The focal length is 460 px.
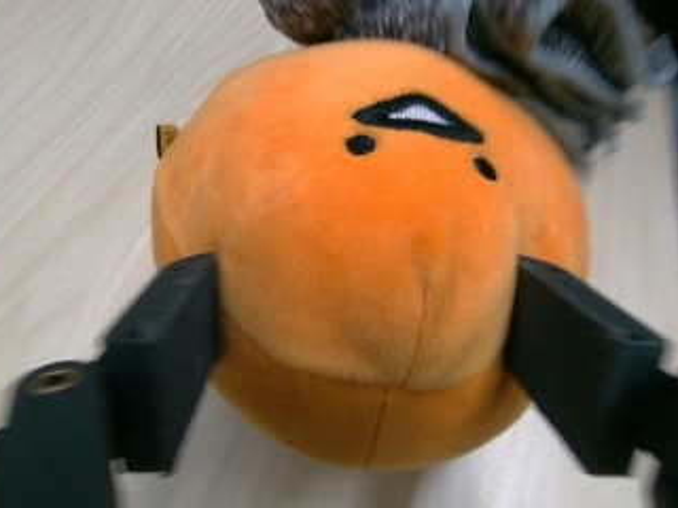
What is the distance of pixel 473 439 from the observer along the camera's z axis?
0.093 meters

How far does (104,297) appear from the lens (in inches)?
7.35

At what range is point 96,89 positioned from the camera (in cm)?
26.7

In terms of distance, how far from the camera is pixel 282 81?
0.323 ft

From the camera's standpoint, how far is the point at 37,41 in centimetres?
29.8

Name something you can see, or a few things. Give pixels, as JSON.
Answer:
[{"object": "small tag", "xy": [166, 136]}]

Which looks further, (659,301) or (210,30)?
(210,30)

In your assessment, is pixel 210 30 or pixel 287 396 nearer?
pixel 287 396

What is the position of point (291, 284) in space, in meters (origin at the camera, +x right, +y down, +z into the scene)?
(-0.008, 0.005, 0.080)

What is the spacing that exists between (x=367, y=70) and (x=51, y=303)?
0.532 feet

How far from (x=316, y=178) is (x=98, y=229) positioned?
16.3 cm

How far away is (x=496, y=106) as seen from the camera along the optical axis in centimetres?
10.7

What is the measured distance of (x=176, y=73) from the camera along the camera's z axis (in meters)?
0.277

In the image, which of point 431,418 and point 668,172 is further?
point 668,172

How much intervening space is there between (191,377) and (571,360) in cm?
6.1

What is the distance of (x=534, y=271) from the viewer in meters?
0.086

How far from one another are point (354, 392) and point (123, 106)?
0.244 meters

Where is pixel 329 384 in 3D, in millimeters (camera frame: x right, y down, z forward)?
(-2, 23, 80)
